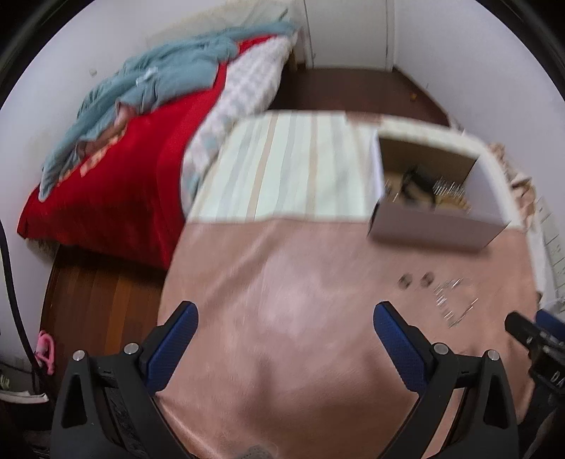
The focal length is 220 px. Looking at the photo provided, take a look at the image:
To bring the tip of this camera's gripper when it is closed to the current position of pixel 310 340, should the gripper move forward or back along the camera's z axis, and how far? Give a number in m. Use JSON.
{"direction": "forward", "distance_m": 0.074}

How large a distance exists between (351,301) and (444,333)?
12.2cm

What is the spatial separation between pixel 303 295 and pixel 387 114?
1428 mm

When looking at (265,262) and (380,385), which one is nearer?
(380,385)

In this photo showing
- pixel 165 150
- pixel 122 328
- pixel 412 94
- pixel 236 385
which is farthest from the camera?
pixel 412 94

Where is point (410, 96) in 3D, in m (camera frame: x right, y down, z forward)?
(1.035, -1.172, 1.255)

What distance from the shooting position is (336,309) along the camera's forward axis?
0.708 ft

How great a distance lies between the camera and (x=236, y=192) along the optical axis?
1.037 feet

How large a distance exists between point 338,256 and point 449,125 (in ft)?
4.958

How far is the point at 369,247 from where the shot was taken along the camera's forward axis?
0.244 meters

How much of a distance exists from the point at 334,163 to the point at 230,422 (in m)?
0.375

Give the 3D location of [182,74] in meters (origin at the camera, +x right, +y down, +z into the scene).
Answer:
(-0.309, -0.502, 0.460)

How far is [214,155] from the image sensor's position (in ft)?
1.203

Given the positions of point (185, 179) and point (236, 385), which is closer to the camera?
point (236, 385)

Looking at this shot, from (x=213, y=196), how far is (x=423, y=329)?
0.337 metres

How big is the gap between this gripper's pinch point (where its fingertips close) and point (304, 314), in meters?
0.101

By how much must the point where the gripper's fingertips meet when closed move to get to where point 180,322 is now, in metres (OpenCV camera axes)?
(-0.047, 0.003, -0.045)

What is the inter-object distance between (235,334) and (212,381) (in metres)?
0.063

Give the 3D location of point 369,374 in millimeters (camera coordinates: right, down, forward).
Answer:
(87, 136, 176)

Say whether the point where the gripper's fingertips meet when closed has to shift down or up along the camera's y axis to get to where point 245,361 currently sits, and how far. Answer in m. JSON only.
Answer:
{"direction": "down", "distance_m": 0.094}

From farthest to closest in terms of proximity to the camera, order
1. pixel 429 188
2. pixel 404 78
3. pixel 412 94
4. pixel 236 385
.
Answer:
1. pixel 404 78
2. pixel 412 94
3. pixel 429 188
4. pixel 236 385

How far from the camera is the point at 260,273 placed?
0.247 meters

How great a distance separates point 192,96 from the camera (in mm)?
461

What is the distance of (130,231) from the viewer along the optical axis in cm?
43.4

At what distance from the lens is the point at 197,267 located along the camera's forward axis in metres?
0.263

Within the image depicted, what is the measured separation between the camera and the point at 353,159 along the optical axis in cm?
31.6
